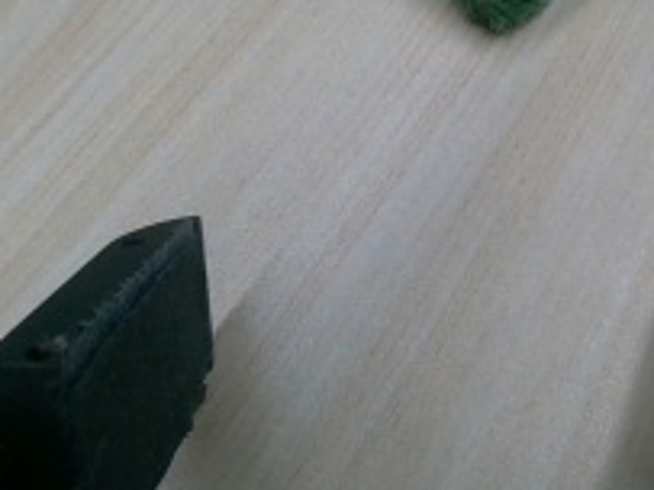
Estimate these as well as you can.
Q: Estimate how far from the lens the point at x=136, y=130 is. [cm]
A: About 12.6 cm.
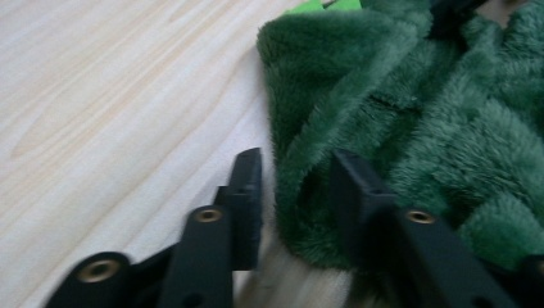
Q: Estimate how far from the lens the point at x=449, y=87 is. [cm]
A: About 9.6 cm.
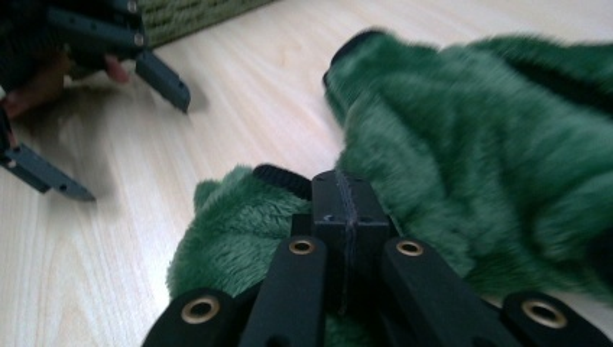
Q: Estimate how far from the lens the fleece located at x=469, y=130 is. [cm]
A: About 12.0 cm.
